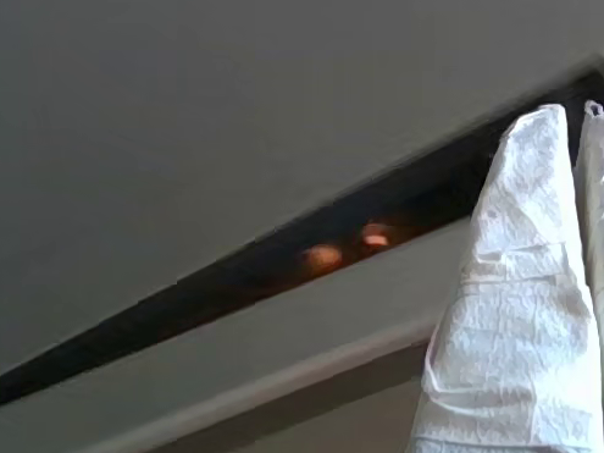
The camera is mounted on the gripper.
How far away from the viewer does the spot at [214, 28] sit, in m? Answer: 0.377
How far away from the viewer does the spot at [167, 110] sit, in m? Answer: 0.364
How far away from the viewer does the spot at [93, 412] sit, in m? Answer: 0.309
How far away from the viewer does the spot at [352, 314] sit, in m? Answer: 0.278
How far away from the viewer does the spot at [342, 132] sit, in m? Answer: 0.316
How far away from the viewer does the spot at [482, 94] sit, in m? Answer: 0.295
